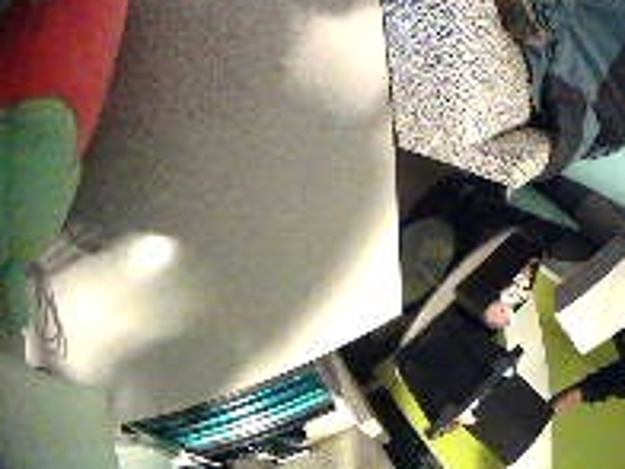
### Looking at this photo, what's the depth of pixel x=381, y=323?
(a) 25.2 cm (b) 17.4 cm
(b) 17.4 cm

### From the camera, how far is pixel x=164, y=228?
(a) 3.4 cm (b) 9.4 cm (c) 5.6 cm
(b) 9.4 cm

### camera to pixel x=524, y=90 distance pls
(a) 47.4 cm (b) 24.4 cm (c) 92.4 cm
(a) 47.4 cm

### Does pixel x=460, y=151 sit beyond the 120 cm mark from the camera?
(a) Yes (b) No
(b) No

